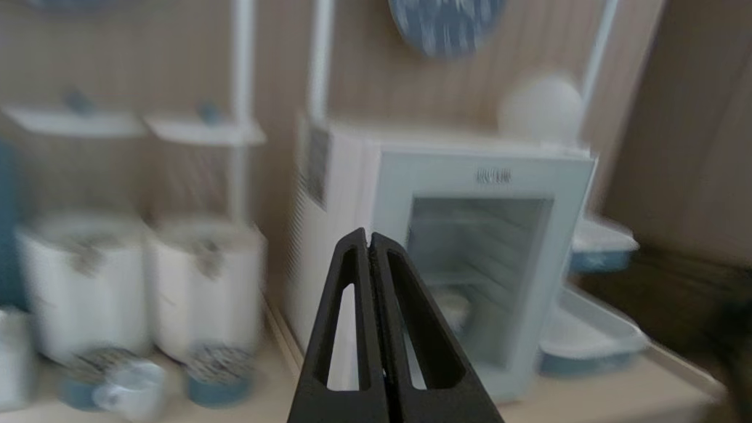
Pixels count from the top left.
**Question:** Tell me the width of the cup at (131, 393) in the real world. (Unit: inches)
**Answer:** Roughly 3.8 in.

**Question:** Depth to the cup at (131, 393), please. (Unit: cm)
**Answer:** Roughly 71.1 cm.

